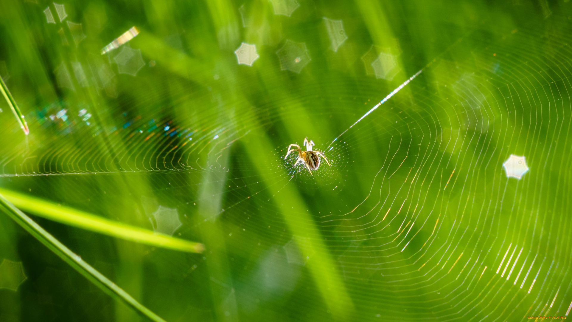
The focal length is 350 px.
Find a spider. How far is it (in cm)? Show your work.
Pixel: (307, 155)
Endpoints: (289, 145), (330, 165)
Span in the image = sqrt((330 - 289)^2 + (165 - 145)^2) = 46 px
Physical span: about 1.1 cm
Distance = focal length * physical span / span in the image = 350 * 1.1 / 46 = 8.4 cm
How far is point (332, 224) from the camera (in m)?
0.069
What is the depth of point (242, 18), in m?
0.079
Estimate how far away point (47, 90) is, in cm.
6.9
